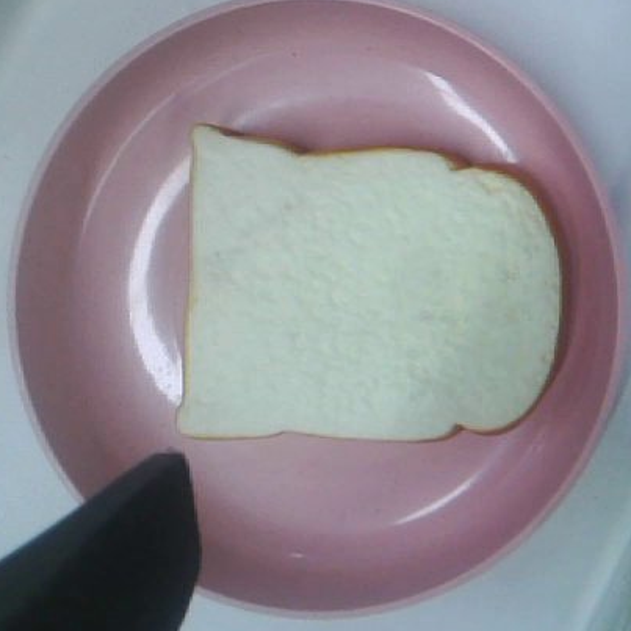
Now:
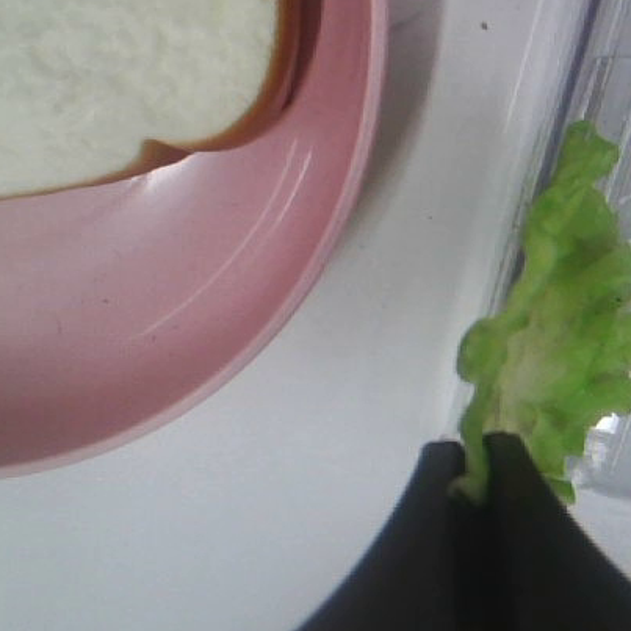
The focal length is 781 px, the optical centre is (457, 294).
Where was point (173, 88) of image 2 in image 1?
[479, 398]
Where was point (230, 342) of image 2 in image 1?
[468, 556]
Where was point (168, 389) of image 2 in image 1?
[418, 580]
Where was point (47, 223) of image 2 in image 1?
[359, 454]
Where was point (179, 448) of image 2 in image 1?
[388, 625]
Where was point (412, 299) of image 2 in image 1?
[573, 549]
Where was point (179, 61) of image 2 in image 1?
[487, 385]
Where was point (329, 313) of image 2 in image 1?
[516, 547]
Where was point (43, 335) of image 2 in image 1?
[333, 526]
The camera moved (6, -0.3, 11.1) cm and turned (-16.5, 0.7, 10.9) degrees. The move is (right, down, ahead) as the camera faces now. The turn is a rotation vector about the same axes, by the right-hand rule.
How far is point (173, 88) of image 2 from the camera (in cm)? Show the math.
Match in image 1: (479, 398)
Lens distortion: small
Corrected for the turn = (479, 398) rotated by (16.5, -0.7, -10.9) degrees = (467, 168)
Shift in x = 467 − 173 = 294 px
Pixels from centre = 467 − 457 = 10 px
Depth = (focal length × move right − pixels from centre × move ahead) / shift = (781 × 6 − 10 × 11.1) / 294 = (4686 − 111) / 294 = 4575 / 294 = 15.6 cm
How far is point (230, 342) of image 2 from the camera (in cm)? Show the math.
Match in image 1: (468, 556)
Lens distortion: small
Corrected for the turn = (468, 556) rotated by (16.5, -0.7, -10.9) degrees = (484, 318)
Shift in x = 484 − 230 = 254 px
Pixels from centre = 484 − 457 = 27 px
Depth = (focal length × move right − pixels from centre × move ahead) / shift = (781 × 6 − 27 × 11.1) / 254 = (4686 − 299.7) / 254 = 4386.3 / 254 = 17.3 cm
